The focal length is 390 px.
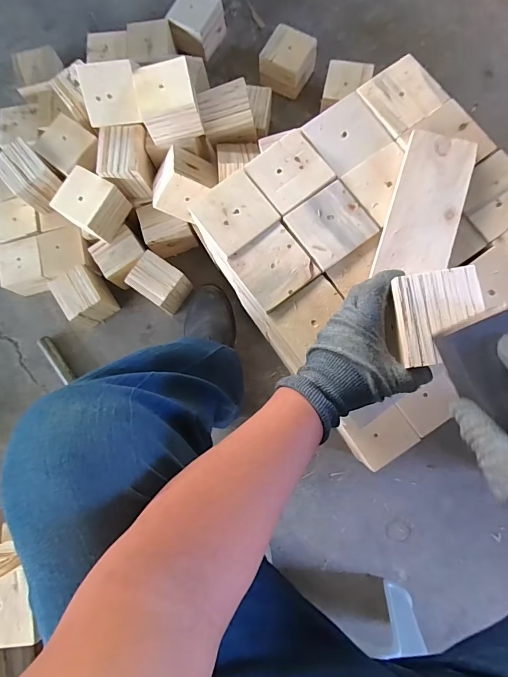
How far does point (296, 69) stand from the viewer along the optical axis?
2.597ft

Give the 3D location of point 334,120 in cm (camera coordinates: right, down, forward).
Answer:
(11.1, -29.9, 52.9)

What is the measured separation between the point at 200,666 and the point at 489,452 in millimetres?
257

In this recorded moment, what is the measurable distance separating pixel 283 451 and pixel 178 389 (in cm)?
18.7

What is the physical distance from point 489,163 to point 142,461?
0.55 meters

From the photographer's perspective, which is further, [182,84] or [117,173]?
[117,173]

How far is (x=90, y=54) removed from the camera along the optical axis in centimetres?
86.8

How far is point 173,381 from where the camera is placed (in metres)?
0.46

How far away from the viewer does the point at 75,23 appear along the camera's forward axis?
3.245 ft

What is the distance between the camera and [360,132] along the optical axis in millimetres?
525

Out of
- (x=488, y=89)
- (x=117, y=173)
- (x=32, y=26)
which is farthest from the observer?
(x=32, y=26)

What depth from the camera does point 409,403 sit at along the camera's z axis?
24.22 inches

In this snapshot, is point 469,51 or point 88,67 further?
point 469,51

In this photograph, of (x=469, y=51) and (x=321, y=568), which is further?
(x=469, y=51)

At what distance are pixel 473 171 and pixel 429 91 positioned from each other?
0.14 meters

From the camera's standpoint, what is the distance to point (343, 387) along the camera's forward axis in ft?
1.22

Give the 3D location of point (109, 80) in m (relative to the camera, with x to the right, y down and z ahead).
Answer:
(-0.244, -0.436, 0.651)

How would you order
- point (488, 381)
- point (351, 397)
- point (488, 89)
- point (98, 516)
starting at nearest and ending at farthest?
point (98, 516), point (488, 381), point (351, 397), point (488, 89)

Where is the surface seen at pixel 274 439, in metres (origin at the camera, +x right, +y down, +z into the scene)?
(0.018, 0.086, 0.327)

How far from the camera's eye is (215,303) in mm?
754

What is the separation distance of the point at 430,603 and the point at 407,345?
597 mm

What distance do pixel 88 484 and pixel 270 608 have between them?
0.20 metres

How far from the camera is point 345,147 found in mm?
526
